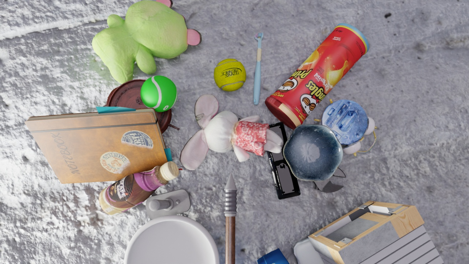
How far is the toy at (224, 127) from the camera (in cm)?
64.9
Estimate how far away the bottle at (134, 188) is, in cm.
64.1
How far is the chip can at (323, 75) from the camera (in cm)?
66.4
